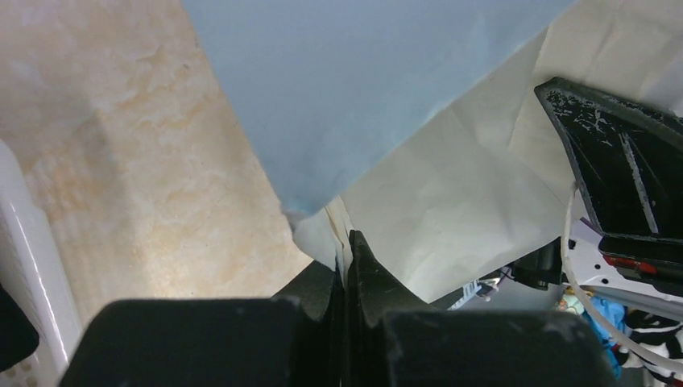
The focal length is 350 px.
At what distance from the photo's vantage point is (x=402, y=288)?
8.6cm

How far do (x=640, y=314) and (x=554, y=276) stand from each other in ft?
1.559

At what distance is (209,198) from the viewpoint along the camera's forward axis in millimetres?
358

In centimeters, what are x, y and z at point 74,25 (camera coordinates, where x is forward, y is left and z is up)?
(28.6, 22.7, 14.0)

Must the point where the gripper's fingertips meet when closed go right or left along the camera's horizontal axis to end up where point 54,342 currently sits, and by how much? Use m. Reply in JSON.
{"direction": "left", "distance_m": 0.183}

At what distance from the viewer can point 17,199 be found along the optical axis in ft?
0.651

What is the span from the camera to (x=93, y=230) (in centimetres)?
30.5

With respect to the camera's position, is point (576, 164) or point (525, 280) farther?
point (525, 280)

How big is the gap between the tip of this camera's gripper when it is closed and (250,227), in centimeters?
26.0

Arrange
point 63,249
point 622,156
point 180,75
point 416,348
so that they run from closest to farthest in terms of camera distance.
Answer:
point 416,348
point 622,156
point 63,249
point 180,75

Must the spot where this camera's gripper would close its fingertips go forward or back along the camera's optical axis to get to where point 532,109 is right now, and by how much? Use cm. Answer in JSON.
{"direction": "forward", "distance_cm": 1.9}

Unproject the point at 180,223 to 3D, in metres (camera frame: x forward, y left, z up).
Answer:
(0.344, 0.166, -0.030)

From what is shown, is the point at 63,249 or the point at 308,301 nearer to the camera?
the point at 308,301

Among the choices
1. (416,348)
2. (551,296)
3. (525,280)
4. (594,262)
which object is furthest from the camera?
(551,296)

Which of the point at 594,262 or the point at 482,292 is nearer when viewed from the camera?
the point at 594,262

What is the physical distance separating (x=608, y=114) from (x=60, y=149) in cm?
37.6

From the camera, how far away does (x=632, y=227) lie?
0.156 m

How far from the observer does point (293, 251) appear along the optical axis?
0.417 metres

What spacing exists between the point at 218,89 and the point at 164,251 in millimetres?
171

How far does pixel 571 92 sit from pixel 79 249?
37.4cm

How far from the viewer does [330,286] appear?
0.286ft

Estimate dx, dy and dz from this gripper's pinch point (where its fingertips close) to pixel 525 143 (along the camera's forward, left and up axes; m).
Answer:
(0.036, -0.095, 0.046)

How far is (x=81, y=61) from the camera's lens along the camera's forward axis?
0.953 ft

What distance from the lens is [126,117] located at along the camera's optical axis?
0.311 meters

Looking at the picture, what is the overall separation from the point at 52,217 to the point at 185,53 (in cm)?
18.5

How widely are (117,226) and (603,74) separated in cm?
36.7

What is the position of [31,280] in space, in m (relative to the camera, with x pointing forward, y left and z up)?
(0.207, 0.191, -0.052)
